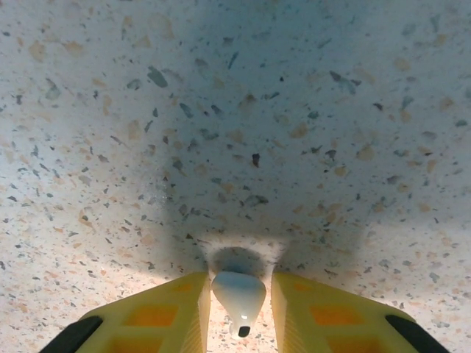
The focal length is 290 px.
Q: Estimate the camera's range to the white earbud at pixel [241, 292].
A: 81 millimeters
